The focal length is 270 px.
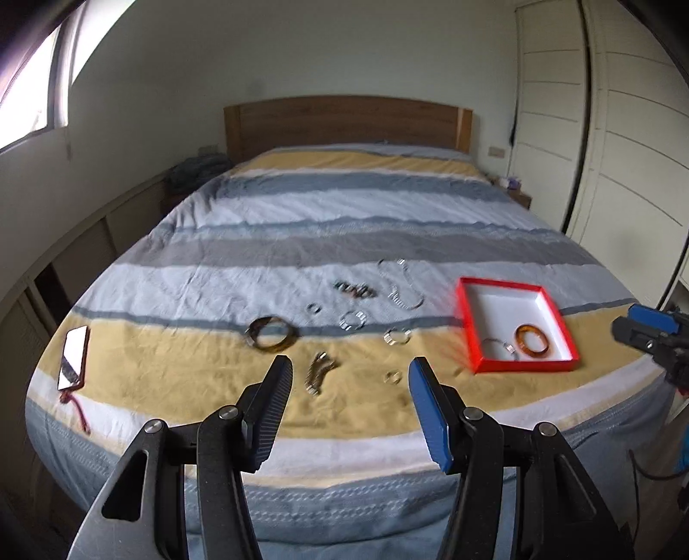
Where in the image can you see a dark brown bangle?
[271,335]

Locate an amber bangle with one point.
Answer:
(533, 341)

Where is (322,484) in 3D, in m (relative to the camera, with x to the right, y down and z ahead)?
(-0.030, 0.207, 0.233)

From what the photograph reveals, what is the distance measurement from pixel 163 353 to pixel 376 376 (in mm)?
338

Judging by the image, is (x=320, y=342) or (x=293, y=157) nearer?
(x=320, y=342)

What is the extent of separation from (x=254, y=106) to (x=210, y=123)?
368 mm

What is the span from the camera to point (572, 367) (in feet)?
1.062

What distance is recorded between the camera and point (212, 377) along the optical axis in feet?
1.081

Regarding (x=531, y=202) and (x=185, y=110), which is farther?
(x=531, y=202)

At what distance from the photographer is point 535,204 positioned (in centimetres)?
163.0

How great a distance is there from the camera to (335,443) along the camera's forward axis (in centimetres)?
27.6

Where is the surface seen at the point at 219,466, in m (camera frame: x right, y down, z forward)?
(-0.034, 0.045, 0.052)

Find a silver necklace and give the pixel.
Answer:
[401, 284]

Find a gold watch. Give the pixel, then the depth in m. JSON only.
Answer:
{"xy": [318, 373], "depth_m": 0.354}

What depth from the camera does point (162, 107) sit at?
1.153 metres

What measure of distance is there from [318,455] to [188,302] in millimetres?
374

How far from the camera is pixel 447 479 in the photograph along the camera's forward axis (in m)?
0.221

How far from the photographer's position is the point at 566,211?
1.317 meters

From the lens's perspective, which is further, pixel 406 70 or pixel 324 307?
pixel 406 70

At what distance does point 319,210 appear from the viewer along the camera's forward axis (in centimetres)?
83.1

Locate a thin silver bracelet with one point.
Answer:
[500,348]

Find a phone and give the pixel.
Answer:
(74, 358)

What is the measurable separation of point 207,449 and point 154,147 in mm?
2016
